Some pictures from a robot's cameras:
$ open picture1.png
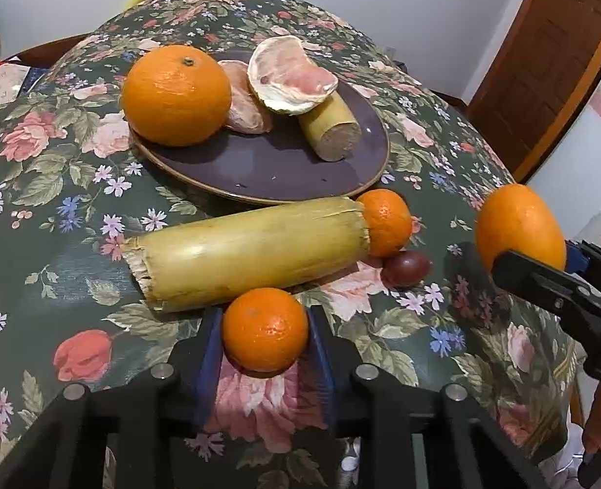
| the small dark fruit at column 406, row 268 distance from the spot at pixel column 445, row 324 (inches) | 1.6 |
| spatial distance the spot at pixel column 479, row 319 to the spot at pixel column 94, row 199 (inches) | 9.2 |
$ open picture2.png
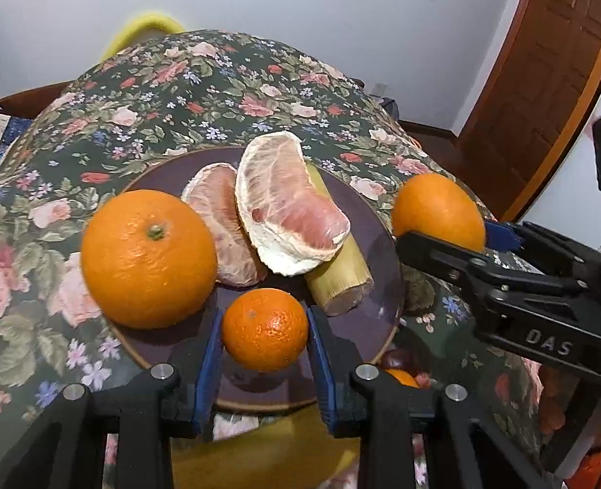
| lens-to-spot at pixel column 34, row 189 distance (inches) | 6.6 |
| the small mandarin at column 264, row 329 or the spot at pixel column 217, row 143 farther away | spot at pixel column 217, row 143 |
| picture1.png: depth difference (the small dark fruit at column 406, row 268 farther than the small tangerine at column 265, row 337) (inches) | 2.0 |
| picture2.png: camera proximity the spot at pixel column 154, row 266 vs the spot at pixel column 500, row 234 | spot at pixel column 154, row 266 |
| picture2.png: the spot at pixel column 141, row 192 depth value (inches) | 4.8 |
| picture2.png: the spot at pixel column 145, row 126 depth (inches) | 11.5 |
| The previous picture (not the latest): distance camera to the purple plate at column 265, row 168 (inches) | 7.2 |
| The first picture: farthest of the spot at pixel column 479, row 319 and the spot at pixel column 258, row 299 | spot at pixel column 479, row 319 |
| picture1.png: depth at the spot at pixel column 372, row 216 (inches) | 5.9 |
